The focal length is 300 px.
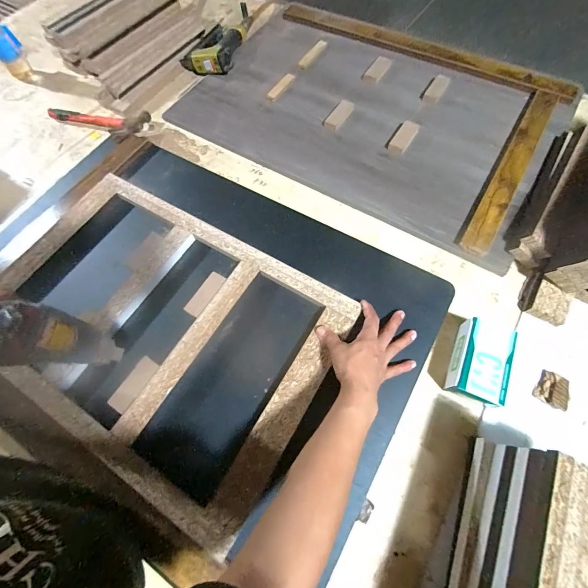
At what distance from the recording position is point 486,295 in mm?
509

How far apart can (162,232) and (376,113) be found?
51.7cm

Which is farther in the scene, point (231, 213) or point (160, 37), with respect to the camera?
point (160, 37)

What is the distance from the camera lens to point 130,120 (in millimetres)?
672

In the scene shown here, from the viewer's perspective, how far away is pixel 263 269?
0.507m

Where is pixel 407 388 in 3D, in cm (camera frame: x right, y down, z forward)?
(16.6, 13.7, 44.2)

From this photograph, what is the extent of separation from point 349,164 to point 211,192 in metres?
0.278

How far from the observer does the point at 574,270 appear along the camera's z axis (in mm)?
438

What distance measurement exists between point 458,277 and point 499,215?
0.446 feet

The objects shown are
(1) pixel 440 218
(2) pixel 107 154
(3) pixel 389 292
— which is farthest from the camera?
(2) pixel 107 154

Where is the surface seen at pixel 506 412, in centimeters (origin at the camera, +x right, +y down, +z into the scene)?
(30.3, 16.9, 43.2)

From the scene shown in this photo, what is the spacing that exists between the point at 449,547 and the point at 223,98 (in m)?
0.920

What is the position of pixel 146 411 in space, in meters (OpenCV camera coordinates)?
(-0.207, 0.166, 0.431)

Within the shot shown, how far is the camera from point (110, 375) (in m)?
0.462

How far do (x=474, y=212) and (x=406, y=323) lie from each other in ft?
0.820

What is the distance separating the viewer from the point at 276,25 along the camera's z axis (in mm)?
822

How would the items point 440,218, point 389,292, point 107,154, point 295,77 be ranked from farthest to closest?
point 295,77
point 107,154
point 440,218
point 389,292

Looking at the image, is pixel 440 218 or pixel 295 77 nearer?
pixel 440 218

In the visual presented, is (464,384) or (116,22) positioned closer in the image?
(464,384)

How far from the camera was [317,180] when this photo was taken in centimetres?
60.4

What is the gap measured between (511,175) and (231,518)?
2.378 ft

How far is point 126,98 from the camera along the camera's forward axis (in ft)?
2.369

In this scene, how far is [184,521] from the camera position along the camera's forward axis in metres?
0.378
